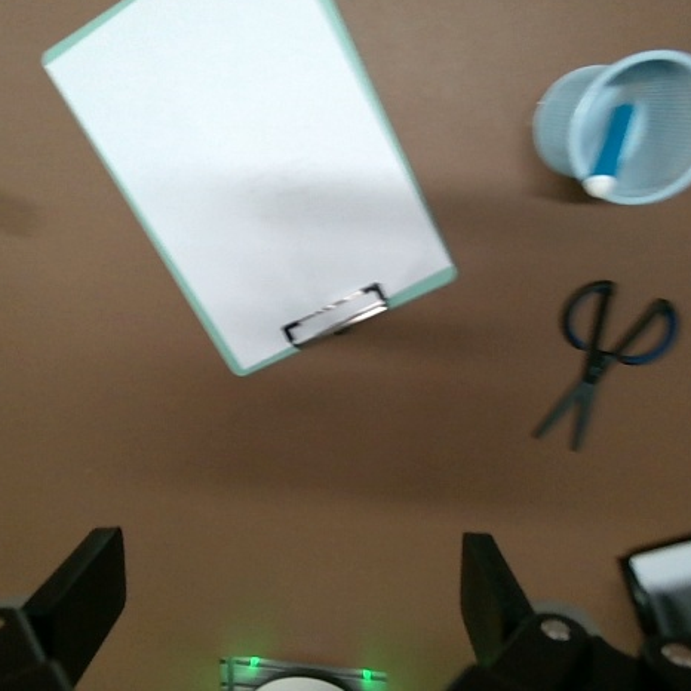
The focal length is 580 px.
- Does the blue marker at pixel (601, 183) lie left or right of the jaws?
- right
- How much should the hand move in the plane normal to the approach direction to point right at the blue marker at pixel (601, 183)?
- 175 millimeters to the right, then 132 millimeters up
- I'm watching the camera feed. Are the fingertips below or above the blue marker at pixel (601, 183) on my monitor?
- below
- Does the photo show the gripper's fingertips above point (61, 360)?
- no
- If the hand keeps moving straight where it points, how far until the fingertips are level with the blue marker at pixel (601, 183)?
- 200 millimeters
